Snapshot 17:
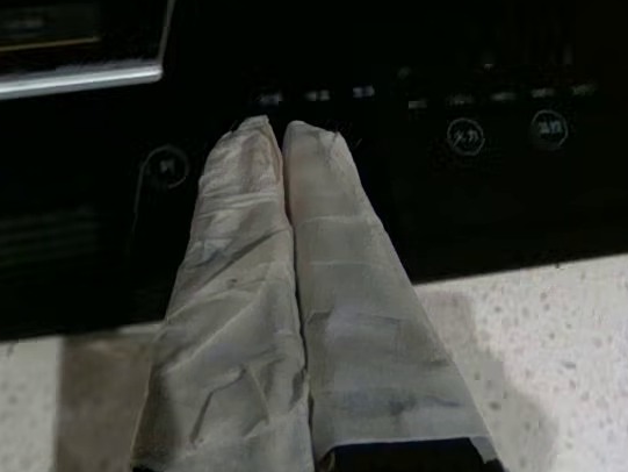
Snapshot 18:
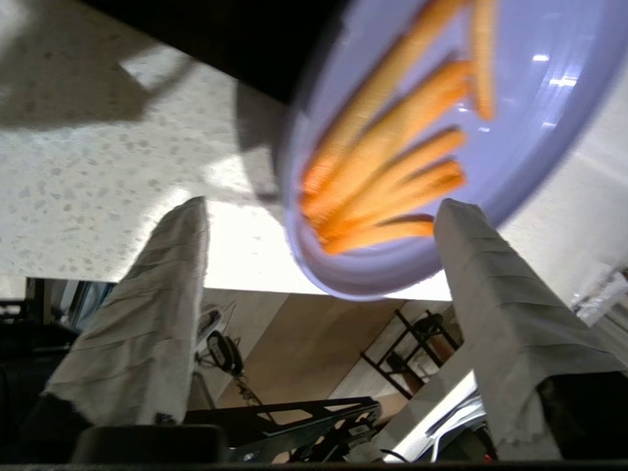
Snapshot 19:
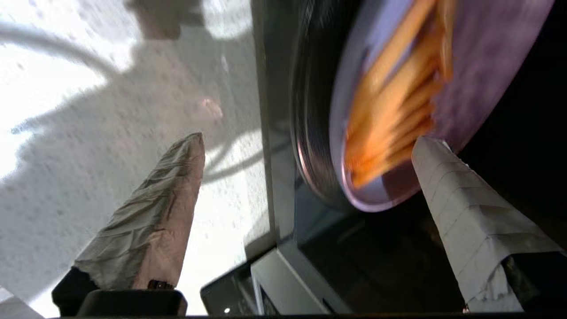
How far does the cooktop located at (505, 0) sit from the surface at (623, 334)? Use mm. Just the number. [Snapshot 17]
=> 111
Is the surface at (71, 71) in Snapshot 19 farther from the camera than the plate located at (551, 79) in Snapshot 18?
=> No
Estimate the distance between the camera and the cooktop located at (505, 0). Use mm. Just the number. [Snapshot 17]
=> 255
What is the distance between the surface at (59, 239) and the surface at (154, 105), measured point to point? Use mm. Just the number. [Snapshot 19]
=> 102
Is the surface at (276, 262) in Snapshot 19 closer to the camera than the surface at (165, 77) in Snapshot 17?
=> No
